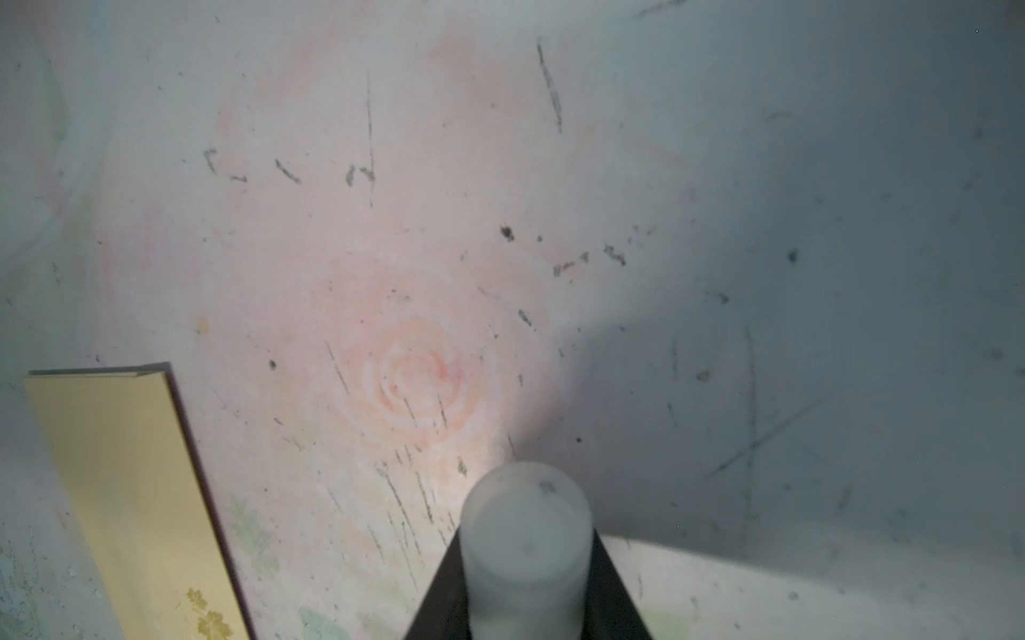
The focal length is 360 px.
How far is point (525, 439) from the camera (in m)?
0.102
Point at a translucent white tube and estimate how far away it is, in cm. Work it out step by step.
Pixel: (507, 567)
Edges: (461, 550), (591, 550)
Size in the image = 591 - 461 = 130 px
Physical size ~ 2.4 cm
Depth = focal length * physical size / size in the image = 360 * 2.4 / 130 = 6.6 cm
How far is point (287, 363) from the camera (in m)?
0.123
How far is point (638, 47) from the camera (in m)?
0.074
